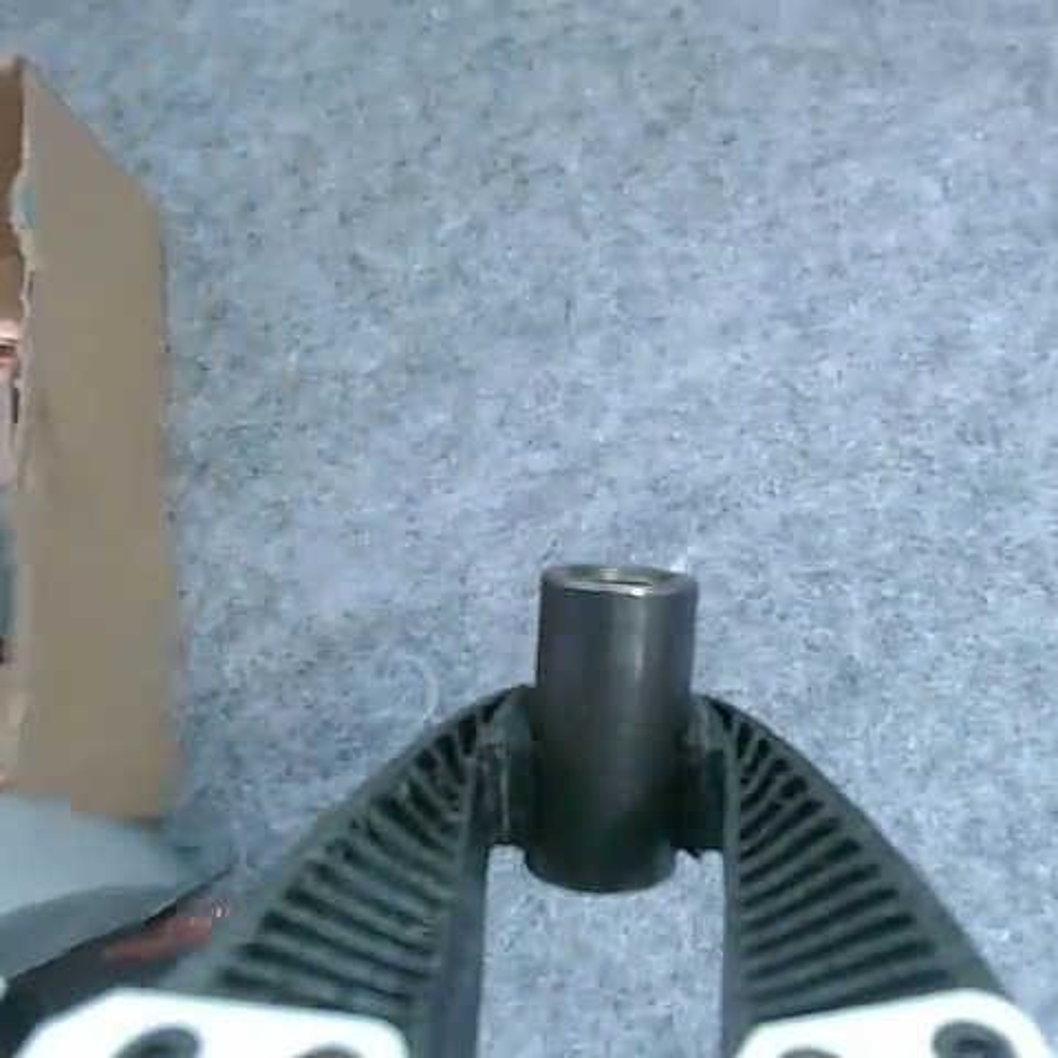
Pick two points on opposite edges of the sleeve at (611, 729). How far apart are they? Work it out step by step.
True span ≈ 1.7 cm
Edge pixels: (533, 724), (683, 734)
Apparent span = √((683 − 533)² + (734 − 724)²) = 150 px
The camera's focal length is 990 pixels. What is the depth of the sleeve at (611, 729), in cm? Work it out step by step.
Depth = focal length × true span / apparent span = 990 × 1.7 / 150 = 11.2 cm
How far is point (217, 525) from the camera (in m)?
0.217
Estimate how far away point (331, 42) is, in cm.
25.9
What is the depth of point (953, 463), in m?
0.207
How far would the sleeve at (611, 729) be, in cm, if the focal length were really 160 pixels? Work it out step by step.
Depth = focal length × true span / apparent span = 160 × 1.7 / 150 = 1.8 cm
